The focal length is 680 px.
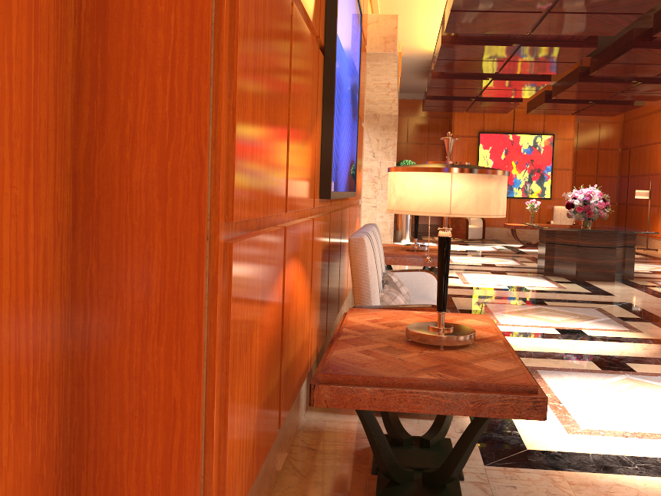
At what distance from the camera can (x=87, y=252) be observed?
1635 mm

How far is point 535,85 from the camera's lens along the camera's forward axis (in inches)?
499

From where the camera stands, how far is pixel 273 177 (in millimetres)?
2172

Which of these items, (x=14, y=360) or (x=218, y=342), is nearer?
(x=14, y=360)

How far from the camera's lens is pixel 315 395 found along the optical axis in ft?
6.95

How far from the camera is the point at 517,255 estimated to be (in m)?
13.6

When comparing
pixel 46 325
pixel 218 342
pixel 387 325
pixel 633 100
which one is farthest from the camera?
pixel 633 100

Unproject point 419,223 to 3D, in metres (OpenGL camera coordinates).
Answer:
(2.72, 0.76, -20.65)

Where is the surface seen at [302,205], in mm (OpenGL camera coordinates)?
(-118, 178, -2834)

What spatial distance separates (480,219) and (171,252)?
16584mm

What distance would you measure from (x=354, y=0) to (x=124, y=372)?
3.49 metres

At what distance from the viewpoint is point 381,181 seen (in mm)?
13793

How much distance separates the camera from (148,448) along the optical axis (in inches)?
65.3

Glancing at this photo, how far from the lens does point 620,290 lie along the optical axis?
882 cm

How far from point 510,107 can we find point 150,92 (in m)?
15.3

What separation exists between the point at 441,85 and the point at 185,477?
1230 cm

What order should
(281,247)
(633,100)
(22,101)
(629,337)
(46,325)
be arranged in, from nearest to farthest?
1. (22,101)
2. (46,325)
3. (281,247)
4. (629,337)
5. (633,100)

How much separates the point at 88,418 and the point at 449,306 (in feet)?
18.9

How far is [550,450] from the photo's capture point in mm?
3178

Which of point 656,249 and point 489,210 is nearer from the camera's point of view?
point 489,210

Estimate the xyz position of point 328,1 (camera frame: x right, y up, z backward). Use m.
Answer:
(-0.01, 1.22, -3.34)

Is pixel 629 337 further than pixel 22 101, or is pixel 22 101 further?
pixel 629 337

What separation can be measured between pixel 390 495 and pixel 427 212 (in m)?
1.03
